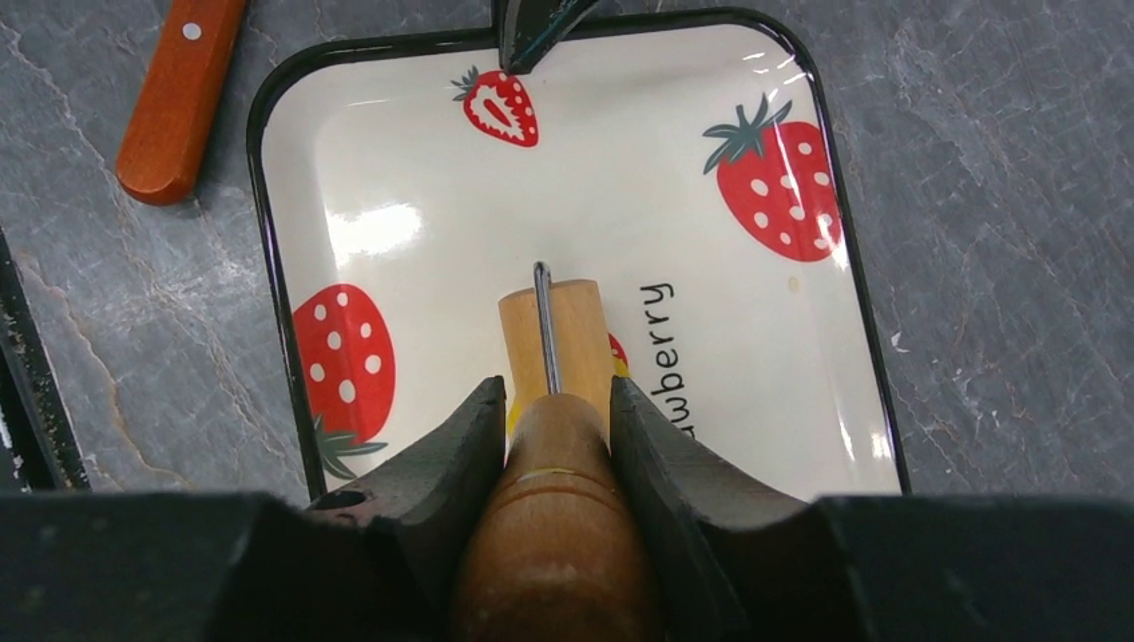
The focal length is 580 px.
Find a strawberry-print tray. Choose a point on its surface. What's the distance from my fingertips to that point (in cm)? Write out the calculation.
Where the fingertips would meet: pixel (559, 390), depth ≈ 14.9 cm
Strawberry-print tray: pixel (631, 166), depth ≈ 27.7 cm
Ahead = object depth − fingertip depth = 27.7 − 14.9 = 12.8 cm
Right of the fingertips ≈ 3.4 cm
Down from the fingertips ≈ -9.2 cm
Straight-line distance = √(ahead² + right² + down²) = √(12.8² + 3.4² + (-9.2)²) = 16.1 cm
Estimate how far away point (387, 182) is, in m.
0.254
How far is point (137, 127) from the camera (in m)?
0.221
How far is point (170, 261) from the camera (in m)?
0.239
